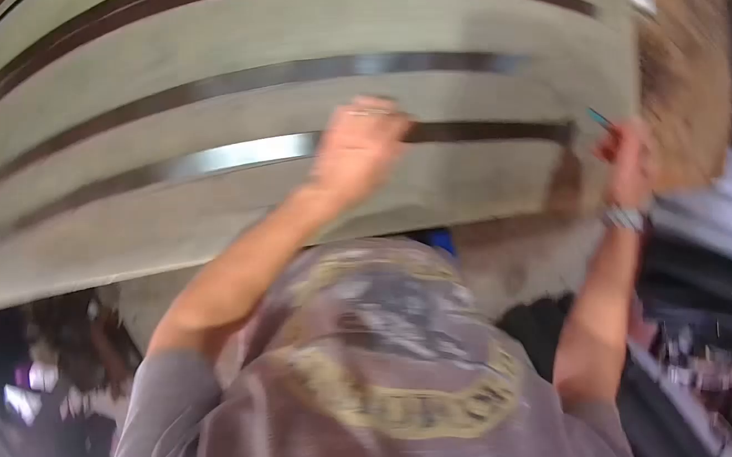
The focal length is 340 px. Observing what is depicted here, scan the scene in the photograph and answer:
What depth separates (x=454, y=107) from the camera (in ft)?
1.390

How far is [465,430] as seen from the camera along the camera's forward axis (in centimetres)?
16.8

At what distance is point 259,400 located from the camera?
0.632 ft

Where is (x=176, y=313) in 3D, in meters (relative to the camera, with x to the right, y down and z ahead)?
(-0.196, 0.084, 0.302)

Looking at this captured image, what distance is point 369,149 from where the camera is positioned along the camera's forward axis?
37.4 cm

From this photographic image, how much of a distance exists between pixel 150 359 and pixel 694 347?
310.9 cm

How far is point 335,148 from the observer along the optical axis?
385mm

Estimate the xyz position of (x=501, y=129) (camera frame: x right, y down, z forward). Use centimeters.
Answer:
(19.2, -14.5, 44.7)

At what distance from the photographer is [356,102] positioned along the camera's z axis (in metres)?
0.391

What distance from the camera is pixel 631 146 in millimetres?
304

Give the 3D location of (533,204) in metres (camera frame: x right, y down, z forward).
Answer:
(0.272, -0.041, 0.506)

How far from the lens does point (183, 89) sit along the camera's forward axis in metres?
0.396

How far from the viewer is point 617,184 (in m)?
0.326

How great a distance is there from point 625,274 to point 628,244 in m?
0.036

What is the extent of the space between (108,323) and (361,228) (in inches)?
65.72

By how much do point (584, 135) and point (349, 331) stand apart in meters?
0.489
